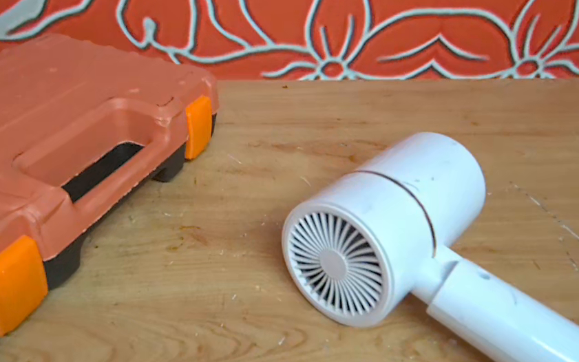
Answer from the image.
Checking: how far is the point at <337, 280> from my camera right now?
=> 24.7 centimetres
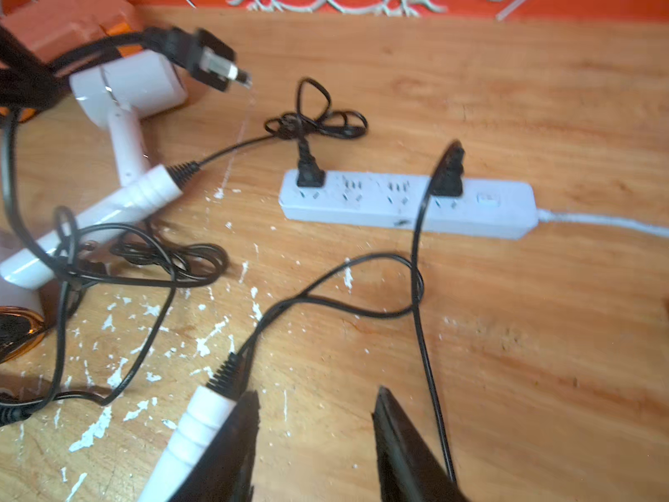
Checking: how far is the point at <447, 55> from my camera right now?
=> 39.3 centimetres
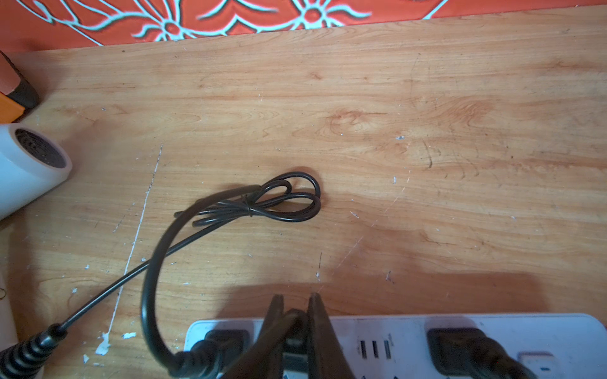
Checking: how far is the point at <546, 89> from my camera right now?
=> 20.6 centimetres
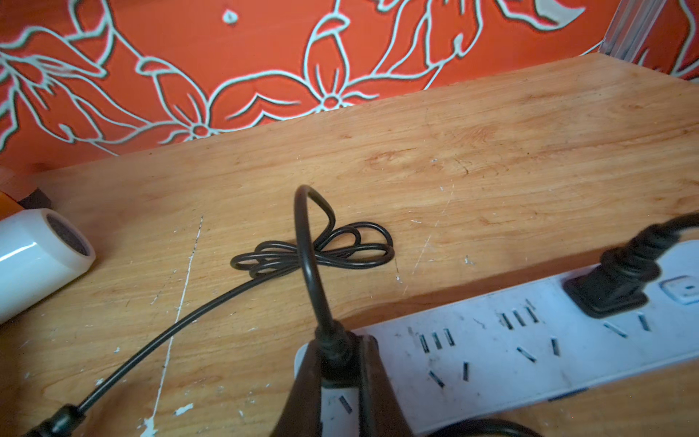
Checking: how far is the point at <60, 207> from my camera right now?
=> 33.5 centimetres
